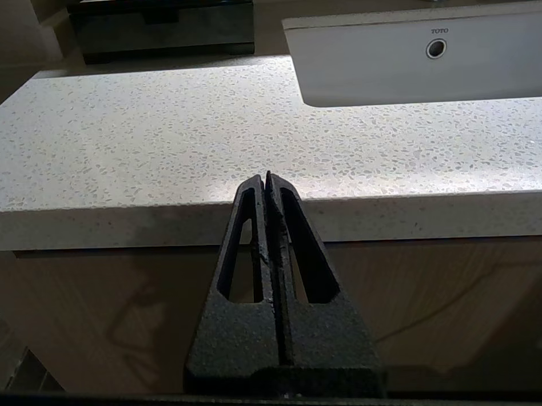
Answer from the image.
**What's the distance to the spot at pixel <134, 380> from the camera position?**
419mm

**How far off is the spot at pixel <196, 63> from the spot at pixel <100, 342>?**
334mm

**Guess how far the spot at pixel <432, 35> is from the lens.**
602mm

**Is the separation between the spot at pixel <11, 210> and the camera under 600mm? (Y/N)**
Y

